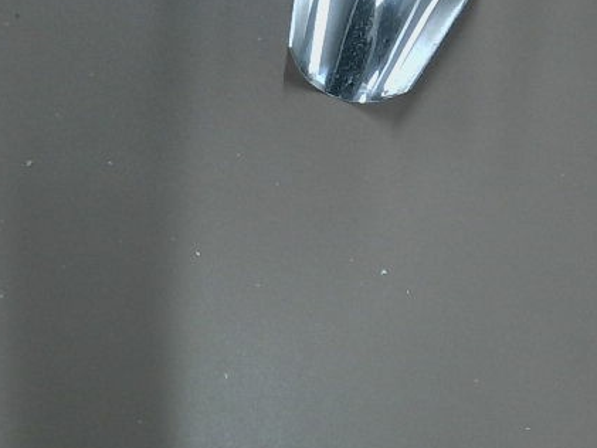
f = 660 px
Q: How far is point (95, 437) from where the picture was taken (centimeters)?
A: 36 cm.
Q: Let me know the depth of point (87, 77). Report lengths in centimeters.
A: 35 cm.
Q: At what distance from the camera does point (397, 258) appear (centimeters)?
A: 37 cm.
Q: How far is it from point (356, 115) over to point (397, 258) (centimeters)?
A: 8 cm.
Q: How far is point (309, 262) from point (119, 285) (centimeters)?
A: 10 cm.
